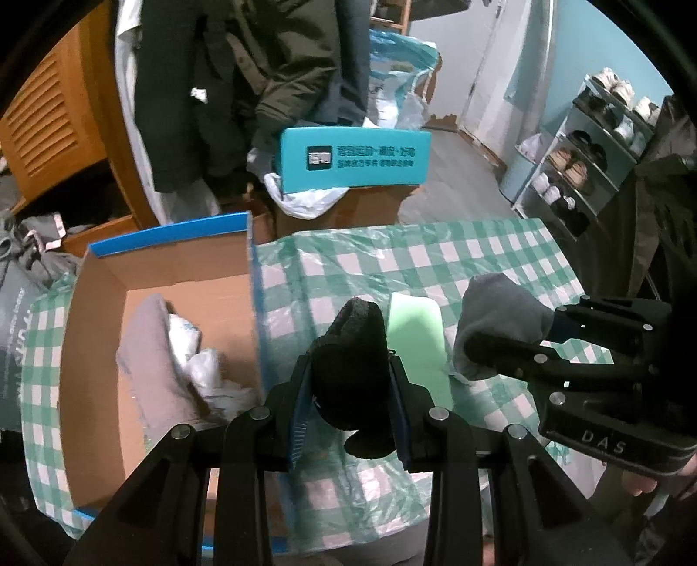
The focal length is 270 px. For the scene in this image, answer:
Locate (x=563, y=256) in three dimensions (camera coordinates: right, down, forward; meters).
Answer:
(0.484, -0.084, 0.449)

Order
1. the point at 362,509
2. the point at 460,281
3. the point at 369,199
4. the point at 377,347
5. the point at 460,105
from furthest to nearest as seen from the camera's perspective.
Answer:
the point at 460,105, the point at 369,199, the point at 460,281, the point at 362,509, the point at 377,347

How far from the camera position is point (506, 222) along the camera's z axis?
1.524 feet

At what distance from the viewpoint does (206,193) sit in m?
0.699

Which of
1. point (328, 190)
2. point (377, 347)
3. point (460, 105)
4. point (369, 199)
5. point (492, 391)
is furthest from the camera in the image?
point (460, 105)

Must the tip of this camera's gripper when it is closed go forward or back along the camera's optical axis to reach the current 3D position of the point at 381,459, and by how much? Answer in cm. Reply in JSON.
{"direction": "forward", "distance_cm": 11.2}

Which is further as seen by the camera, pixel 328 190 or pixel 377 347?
pixel 328 190

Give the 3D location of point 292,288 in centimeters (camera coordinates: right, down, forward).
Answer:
(-6.9, -0.6, 33.2)

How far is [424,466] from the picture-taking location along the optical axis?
0.209ft

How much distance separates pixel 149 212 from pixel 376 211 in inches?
26.40

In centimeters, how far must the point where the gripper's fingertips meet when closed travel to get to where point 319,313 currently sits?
19.0

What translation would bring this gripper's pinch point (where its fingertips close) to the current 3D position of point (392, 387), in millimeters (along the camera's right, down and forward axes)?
(18, 1, -33)

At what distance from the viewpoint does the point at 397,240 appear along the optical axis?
1.314 ft

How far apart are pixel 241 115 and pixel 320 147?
0.708ft

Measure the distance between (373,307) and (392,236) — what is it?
0.304 m

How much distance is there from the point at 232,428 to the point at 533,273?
0.552 m

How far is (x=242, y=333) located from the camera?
30.2cm

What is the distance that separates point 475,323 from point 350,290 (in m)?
0.226

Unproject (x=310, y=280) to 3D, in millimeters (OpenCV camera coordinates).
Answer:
(-46, -16, 338)

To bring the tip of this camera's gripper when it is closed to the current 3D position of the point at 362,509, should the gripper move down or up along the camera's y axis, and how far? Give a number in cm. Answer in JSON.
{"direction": "down", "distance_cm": 18.7}

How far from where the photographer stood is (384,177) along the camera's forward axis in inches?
21.78

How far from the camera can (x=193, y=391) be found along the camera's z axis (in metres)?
0.224

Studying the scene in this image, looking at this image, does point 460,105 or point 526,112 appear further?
point 460,105

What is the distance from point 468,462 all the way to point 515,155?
4.941 feet

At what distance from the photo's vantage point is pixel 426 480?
9.24 inches

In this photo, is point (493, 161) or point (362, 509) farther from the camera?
point (493, 161)

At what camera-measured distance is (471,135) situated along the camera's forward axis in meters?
1.508
